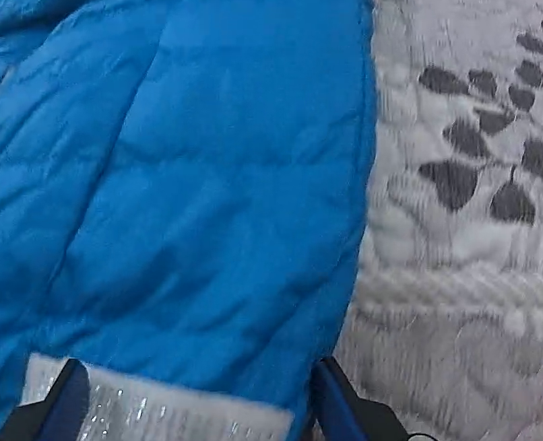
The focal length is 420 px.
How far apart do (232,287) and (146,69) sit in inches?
4.83

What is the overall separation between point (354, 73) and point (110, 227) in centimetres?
11.5

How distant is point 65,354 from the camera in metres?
0.12

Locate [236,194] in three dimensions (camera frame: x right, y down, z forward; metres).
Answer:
(-0.012, -0.009, 0.142)

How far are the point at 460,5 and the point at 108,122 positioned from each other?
21.2 cm

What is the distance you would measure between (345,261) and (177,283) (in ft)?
0.18

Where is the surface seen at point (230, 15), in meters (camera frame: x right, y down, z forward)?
(-0.018, -0.109, 0.200)

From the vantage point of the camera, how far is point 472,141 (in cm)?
15.9

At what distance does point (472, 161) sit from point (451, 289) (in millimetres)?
56

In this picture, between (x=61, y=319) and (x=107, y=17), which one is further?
(x=107, y=17)

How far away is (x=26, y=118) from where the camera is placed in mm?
191

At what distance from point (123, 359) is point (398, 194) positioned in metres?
0.11

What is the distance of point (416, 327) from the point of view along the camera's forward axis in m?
0.13

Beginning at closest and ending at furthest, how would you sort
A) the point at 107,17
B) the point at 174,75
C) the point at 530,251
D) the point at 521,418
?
the point at 521,418 → the point at 530,251 → the point at 174,75 → the point at 107,17

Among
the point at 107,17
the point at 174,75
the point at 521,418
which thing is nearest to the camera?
the point at 521,418

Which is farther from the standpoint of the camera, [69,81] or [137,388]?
[69,81]

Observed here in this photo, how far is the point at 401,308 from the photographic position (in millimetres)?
132

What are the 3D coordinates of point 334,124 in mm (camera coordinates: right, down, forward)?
(24, -36, 151)

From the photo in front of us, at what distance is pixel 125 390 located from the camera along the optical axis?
11.0 cm

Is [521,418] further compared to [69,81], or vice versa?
[69,81]

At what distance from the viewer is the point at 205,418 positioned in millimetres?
103

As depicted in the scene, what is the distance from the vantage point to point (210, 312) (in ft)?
0.40

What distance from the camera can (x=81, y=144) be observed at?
0.17 meters
